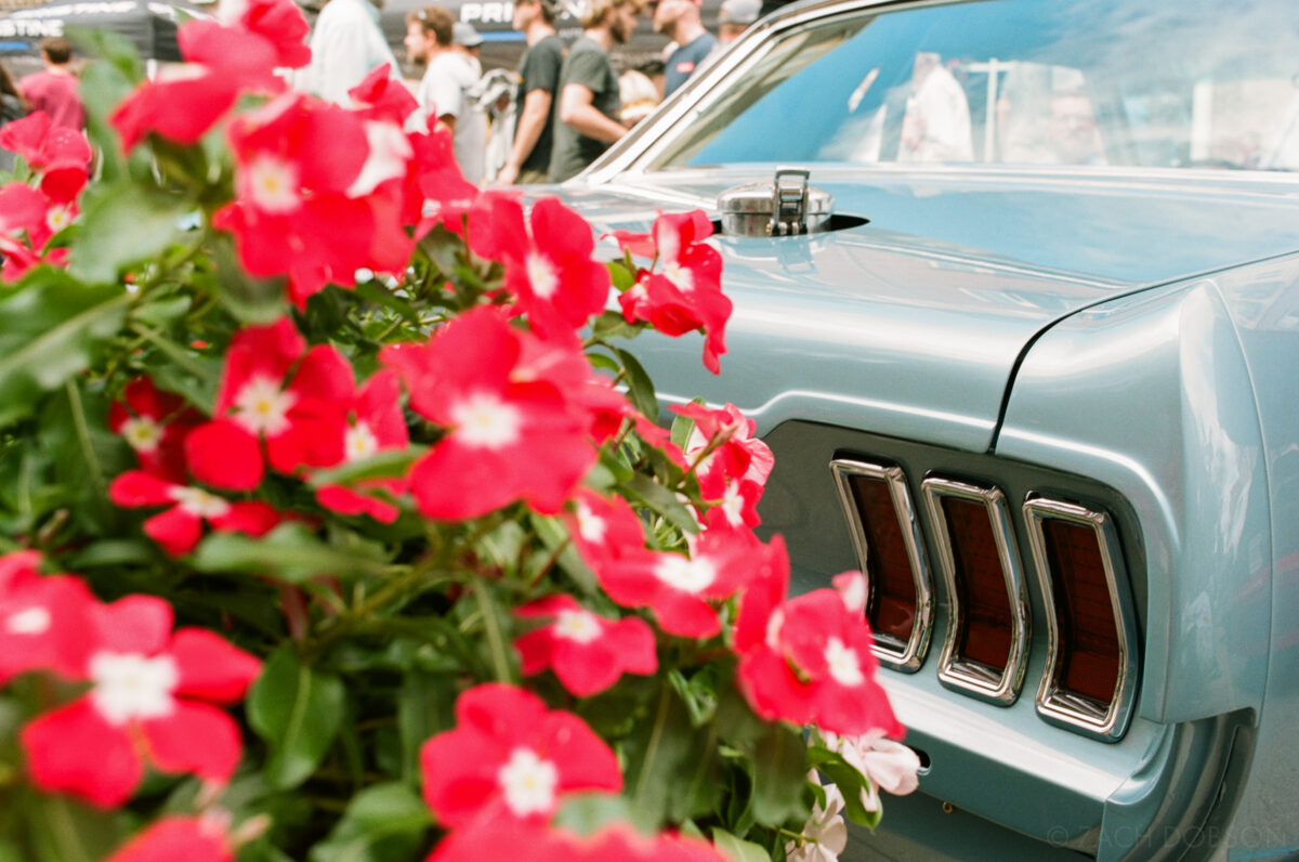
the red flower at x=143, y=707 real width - 1.7 inches
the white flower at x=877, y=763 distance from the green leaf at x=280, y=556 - 8.8 inches
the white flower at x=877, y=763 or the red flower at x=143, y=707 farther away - the white flower
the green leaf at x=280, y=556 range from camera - 15.0 inches
